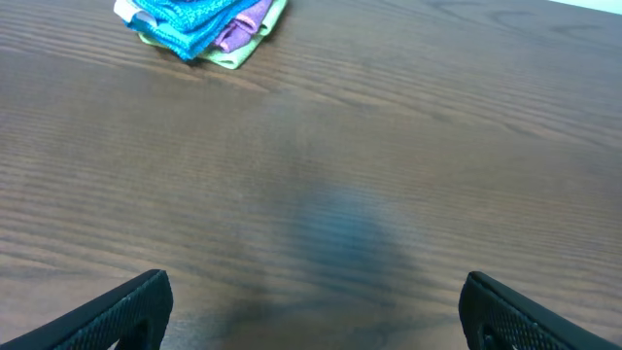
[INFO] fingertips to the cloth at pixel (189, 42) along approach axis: 8.4 inches.
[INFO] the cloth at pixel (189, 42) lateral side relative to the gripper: Left.
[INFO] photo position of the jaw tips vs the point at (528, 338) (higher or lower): Higher.
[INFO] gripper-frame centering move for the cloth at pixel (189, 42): 4.1 inches to the left, 2.2 inches up.
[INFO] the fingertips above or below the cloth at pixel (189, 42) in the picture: Below.
